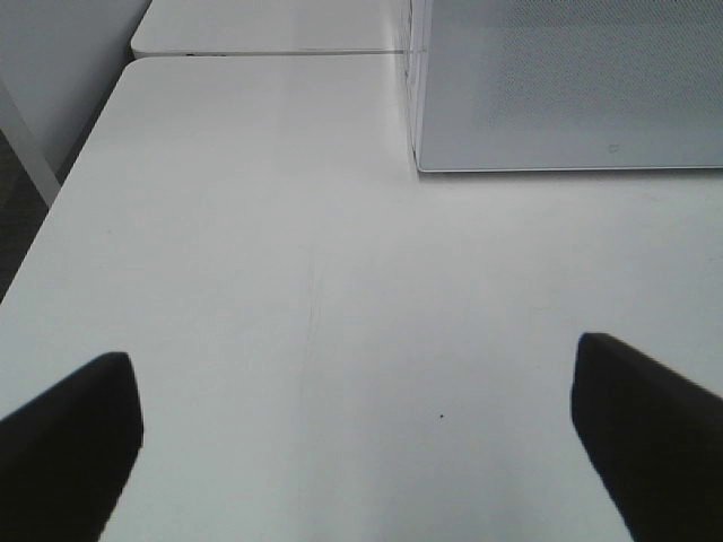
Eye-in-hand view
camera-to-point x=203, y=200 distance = 538mm.
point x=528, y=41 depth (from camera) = 439mm.
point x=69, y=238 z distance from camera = 508mm.
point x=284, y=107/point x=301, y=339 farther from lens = Point x=284, y=107.
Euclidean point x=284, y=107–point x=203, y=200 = 167mm.
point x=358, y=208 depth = 525mm.
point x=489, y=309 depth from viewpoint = 442mm.
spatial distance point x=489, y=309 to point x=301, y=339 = 150mm.
